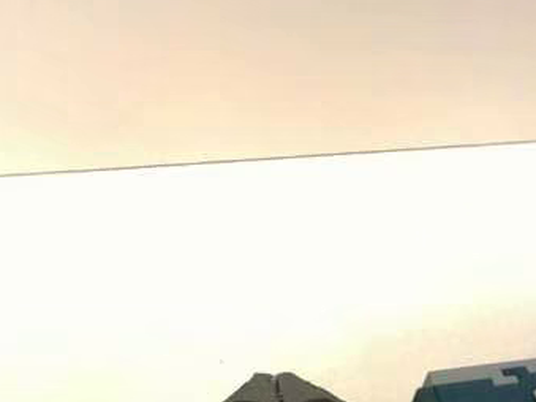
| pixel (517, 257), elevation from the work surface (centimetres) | 0.0 |
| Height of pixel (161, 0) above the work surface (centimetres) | 16.3 |
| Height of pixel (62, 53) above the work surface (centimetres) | 12.2 |
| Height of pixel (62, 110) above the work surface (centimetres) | 6.7 |
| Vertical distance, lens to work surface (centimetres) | 44.1 |
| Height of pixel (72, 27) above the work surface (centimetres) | 14.5 |
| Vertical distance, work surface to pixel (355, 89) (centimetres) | 7.0 |
